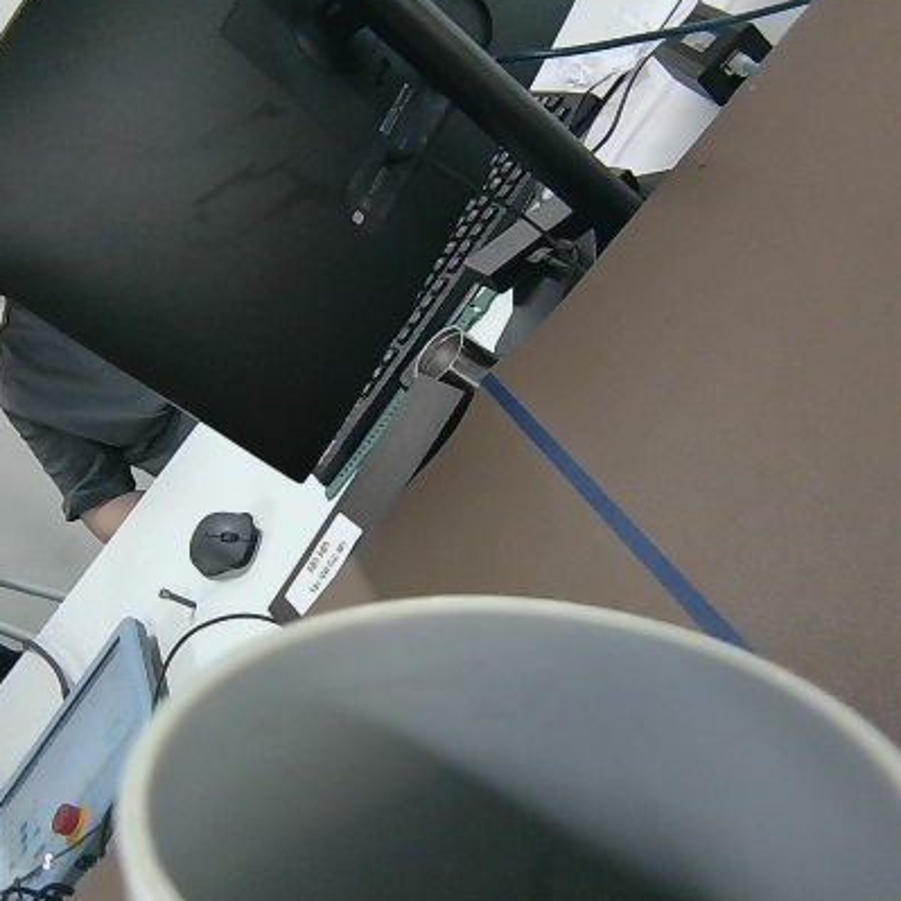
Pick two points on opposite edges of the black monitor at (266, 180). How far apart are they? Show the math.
Real size ≈ 31.2 cm
Edge pixels: (12, 18), (422, 280)
Size in pixels = √((422 − 12)² + (280 − 18)²) = 487 px
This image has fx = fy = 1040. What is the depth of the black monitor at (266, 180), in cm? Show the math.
Distance from the camera = focal length × real size ÷ size in pixels = 1040 × 31.2 ÷ 487 = 66.6 cm
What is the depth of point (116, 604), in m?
1.28
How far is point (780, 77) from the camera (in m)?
0.61
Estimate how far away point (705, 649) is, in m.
0.15
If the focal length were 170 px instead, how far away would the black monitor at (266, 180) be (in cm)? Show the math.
Distance from the camera = focal length × real size ÷ size in pixels = 170 × 31.2 ÷ 487 = 10.9 cm
